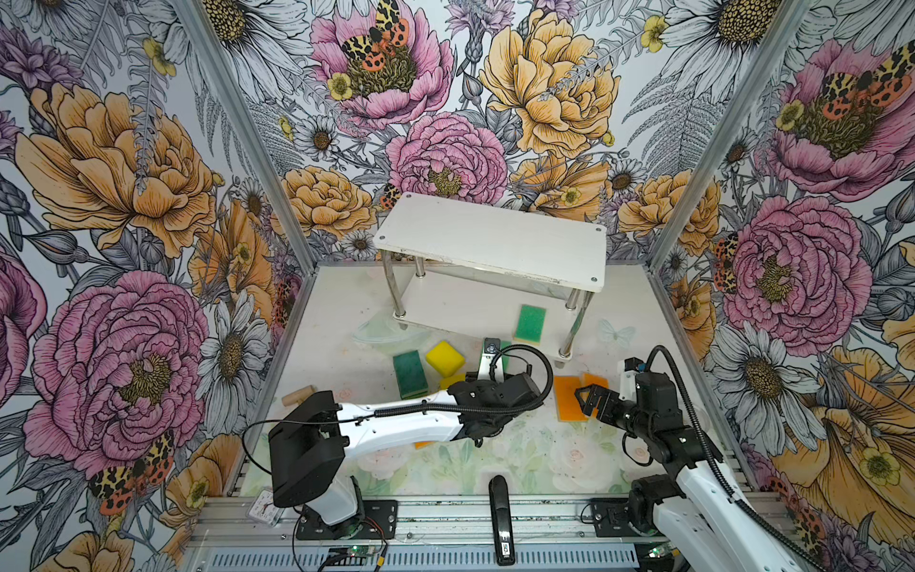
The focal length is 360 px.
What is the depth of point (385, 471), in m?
0.817
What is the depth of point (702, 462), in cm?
54.4
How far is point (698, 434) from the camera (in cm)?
53.4
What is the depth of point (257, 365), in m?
0.979
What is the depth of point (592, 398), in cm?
74.1
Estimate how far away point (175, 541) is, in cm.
69.3
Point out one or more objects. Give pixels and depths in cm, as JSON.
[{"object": "yellow sponge block", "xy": [448, 362], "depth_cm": 99.2}, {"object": "black stapler", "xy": [498, 487], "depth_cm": 76.4}, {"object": "aluminium front rail", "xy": [332, 536], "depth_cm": 66.3}]
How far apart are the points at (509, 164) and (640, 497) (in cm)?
84.6
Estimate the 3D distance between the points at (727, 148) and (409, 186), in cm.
85.7
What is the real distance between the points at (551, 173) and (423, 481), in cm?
86.7
